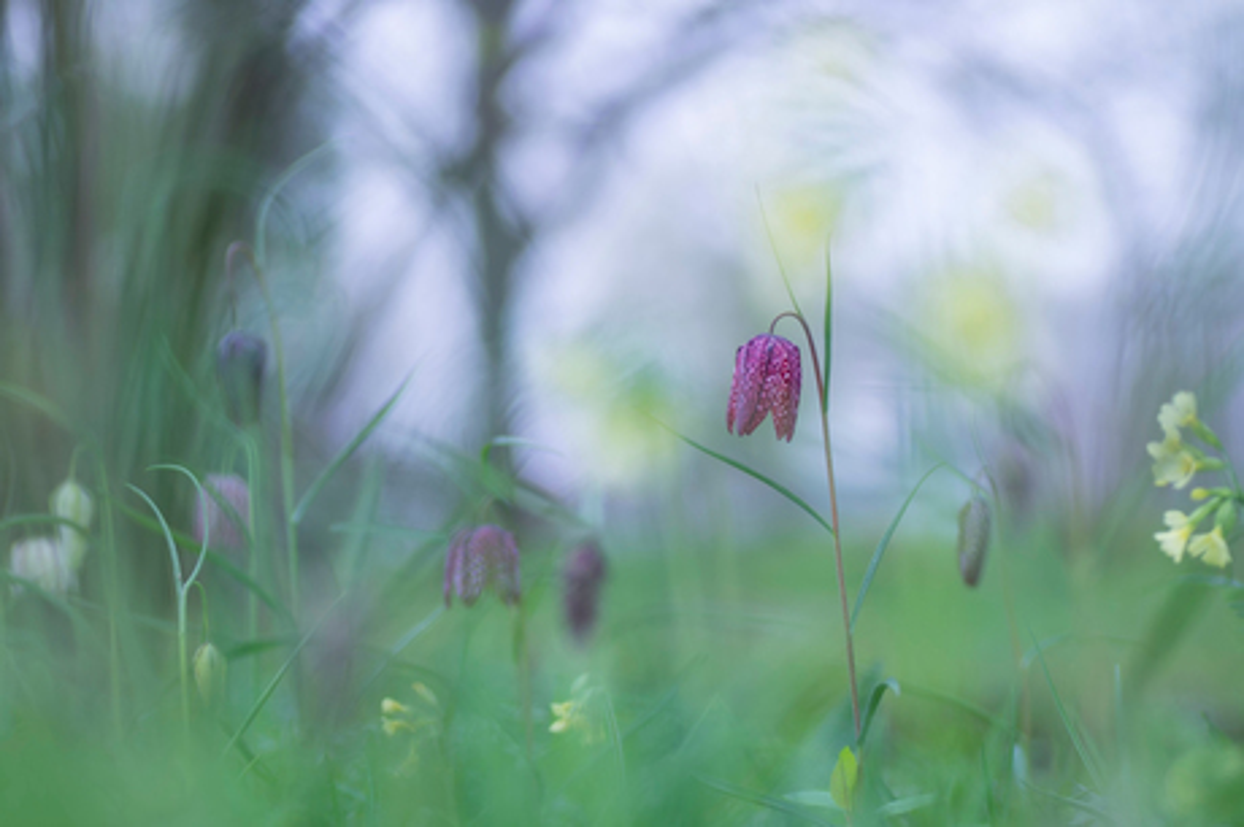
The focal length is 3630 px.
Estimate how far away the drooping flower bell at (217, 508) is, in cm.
121.6
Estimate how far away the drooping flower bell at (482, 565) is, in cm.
114.2
